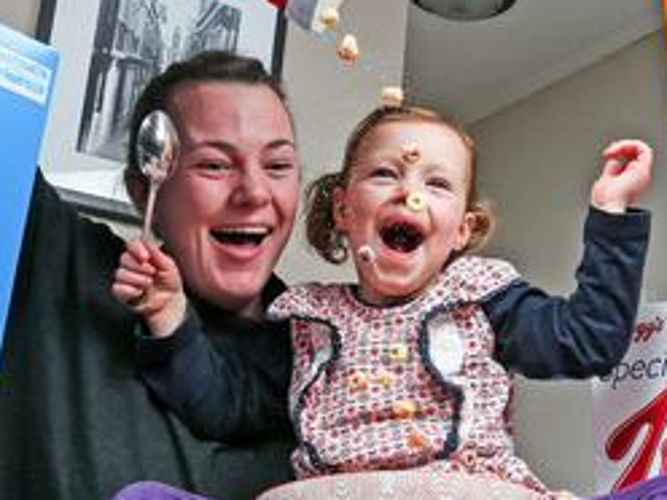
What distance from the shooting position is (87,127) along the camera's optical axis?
4.27 feet

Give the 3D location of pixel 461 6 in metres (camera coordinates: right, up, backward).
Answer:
(0.30, 0.56, -2.34)

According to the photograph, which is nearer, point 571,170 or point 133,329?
point 133,329

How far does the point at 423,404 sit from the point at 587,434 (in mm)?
1349

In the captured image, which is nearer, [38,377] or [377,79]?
[38,377]

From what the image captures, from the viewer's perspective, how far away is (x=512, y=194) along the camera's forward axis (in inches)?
107

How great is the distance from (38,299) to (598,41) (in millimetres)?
1793

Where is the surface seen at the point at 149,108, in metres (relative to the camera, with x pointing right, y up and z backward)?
(-0.24, 0.18, -1.28)

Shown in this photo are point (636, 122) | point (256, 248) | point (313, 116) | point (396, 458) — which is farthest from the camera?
point (636, 122)

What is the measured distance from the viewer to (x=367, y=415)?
99 centimetres

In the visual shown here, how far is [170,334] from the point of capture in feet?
3.43

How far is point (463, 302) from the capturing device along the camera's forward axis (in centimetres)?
106

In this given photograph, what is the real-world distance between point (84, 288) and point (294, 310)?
0.24 m

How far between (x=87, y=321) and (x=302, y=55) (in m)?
0.64

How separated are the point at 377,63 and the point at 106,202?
556 mm

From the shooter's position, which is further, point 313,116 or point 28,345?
point 313,116

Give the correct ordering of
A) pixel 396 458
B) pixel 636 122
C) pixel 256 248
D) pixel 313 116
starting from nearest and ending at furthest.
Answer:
pixel 396 458 → pixel 256 248 → pixel 313 116 → pixel 636 122

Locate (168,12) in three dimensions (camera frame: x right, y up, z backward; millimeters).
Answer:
(-234, 332, -1398)

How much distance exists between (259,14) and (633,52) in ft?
4.12

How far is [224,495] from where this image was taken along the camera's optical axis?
3.54 feet

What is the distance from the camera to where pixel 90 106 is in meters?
1.30

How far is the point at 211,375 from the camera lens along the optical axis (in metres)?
1.08

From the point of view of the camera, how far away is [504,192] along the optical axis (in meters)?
2.74
